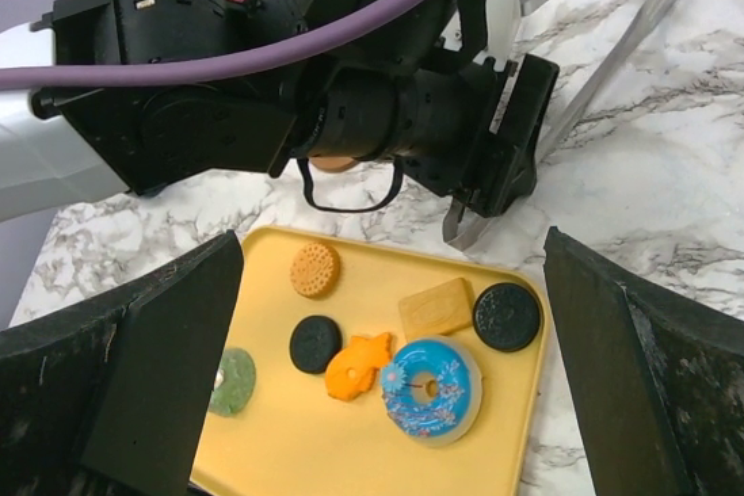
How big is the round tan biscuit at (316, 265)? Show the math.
Physical size ≈ 4.7 cm
Edges: (302, 294), (327, 244)
Size in pixels = √((327 − 302)² + (294 − 244)²) = 56 px
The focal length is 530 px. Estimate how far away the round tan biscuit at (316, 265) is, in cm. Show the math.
Distance = focal length × physical size / size in pixels = 530 × 4.7 / 56 = 44.5 cm
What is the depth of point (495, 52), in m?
0.30
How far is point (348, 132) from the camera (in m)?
0.25
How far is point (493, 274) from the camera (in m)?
0.38
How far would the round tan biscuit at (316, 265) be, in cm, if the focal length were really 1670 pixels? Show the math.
Distance = focal length × physical size / size in pixels = 1670 × 4.7 / 56 = 140.2 cm
